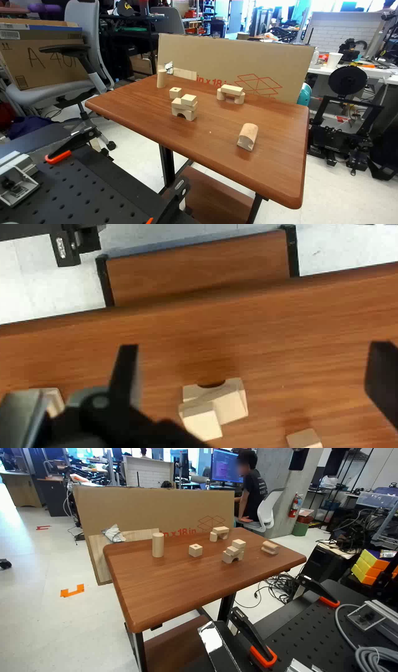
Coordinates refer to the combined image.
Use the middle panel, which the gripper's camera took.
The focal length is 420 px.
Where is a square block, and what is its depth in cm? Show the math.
Location: (305, 440)
Edge pixels: (287, 444), (319, 438)
Size in the image = sqrt((319 - 287)^2 + (444 - 438)^2) = 33 px
True size ≈ 3.4 cm
Distance from the camera = focal length * true size / size in the image = 420 * 3.4 / 33 = 43.3 cm
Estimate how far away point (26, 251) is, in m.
1.158
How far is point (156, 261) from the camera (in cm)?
110.6
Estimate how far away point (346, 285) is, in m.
0.411
